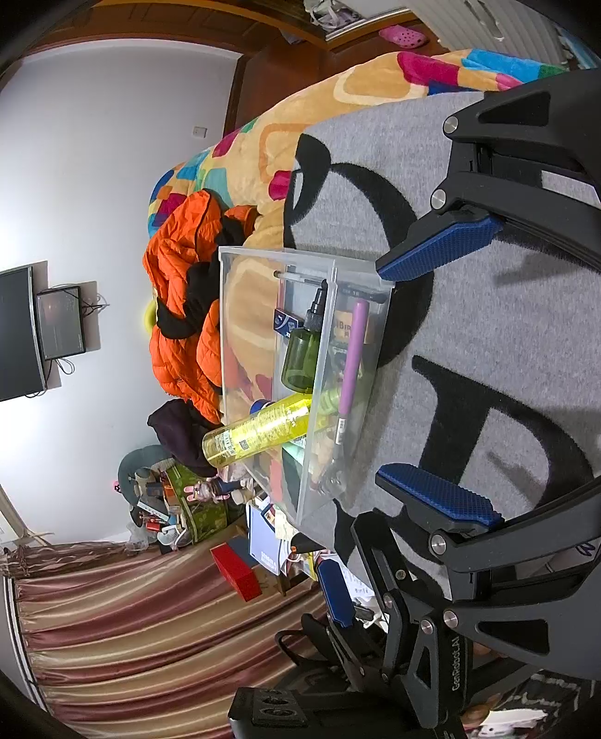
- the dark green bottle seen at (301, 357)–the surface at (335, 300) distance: 0.092 metres
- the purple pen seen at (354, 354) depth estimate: 0.210 metres
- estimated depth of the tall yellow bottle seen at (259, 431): 0.292 metres
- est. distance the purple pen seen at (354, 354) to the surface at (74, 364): 1.821 metres
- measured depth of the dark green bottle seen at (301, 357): 0.251 metres
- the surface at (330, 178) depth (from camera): 0.217 metres
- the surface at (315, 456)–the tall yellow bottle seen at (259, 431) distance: 0.083 metres
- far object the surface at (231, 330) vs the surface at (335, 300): the surface at (231, 330)
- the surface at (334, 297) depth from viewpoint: 0.165 metres
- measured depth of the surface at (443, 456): 0.209 metres
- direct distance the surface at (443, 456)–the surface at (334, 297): 0.154 metres
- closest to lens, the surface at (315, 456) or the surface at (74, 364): the surface at (315, 456)
